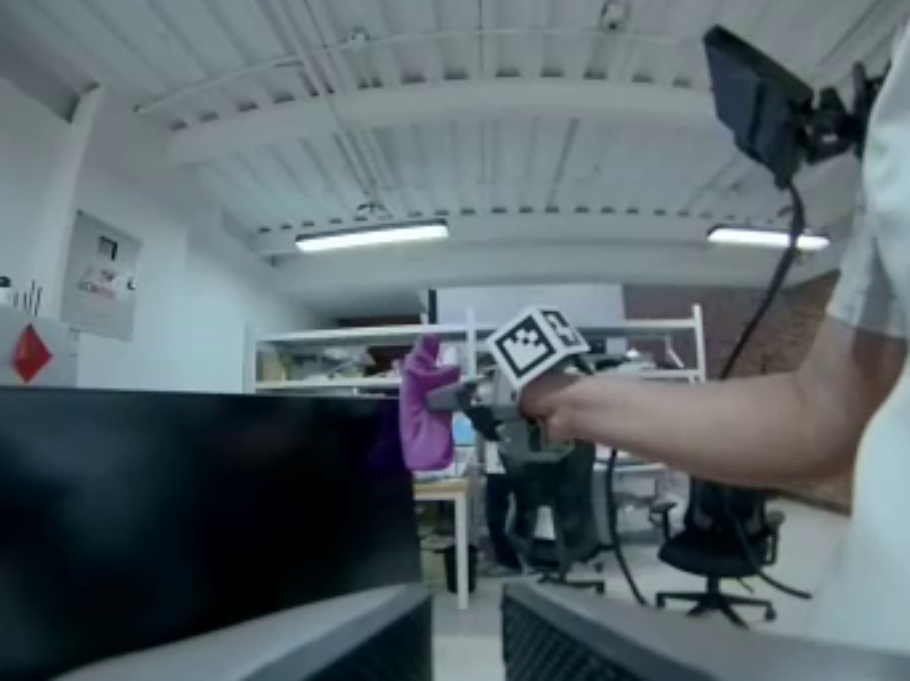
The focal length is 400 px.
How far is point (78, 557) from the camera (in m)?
0.194
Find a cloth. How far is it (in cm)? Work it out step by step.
Location: (427, 437)
Endpoints: (424, 470), (433, 337)
Apparent size = √((433 − 424)² + (470 − 337)²) = 133 px
Real size ≈ 16.7 cm
Depth = focal length × real size / apparent size = 400 × 16.7 / 133 = 50.2 cm
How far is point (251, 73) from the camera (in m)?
1.534
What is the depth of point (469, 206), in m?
3.067
